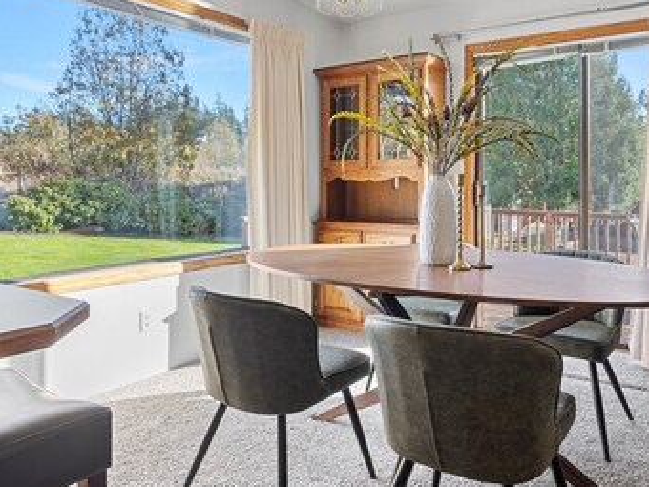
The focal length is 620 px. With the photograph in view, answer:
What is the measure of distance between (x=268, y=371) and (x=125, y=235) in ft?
6.84

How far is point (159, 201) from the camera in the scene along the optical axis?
394cm

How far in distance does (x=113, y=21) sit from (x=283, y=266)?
82.2 inches

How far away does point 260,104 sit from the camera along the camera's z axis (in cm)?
426

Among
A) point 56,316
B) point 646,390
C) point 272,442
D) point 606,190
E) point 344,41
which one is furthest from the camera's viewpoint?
point 344,41

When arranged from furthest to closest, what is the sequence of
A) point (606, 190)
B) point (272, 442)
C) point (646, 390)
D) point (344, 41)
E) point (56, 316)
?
point (344, 41) → point (606, 190) → point (646, 390) → point (272, 442) → point (56, 316)

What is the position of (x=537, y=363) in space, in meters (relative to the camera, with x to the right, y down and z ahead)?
(0.51, 0.28, 1.49)

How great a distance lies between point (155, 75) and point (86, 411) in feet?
9.92

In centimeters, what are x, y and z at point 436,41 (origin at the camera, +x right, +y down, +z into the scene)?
(74, -134, 396)

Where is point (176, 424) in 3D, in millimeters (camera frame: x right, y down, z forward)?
(-674, 825, 3024)

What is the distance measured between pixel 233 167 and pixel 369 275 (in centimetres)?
245

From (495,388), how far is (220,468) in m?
1.42

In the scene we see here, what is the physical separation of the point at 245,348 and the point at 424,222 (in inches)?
35.0

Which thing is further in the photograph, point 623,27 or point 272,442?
point 623,27

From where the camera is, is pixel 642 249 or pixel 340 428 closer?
pixel 340 428

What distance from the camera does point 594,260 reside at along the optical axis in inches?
106

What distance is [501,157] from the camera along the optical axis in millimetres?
4280

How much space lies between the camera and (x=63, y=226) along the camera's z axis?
346cm

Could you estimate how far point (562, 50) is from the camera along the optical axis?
386 centimetres

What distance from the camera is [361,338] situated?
4.43 meters

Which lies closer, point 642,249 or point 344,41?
point 642,249

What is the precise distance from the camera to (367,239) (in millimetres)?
4549

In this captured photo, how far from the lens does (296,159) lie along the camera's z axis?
4545 mm
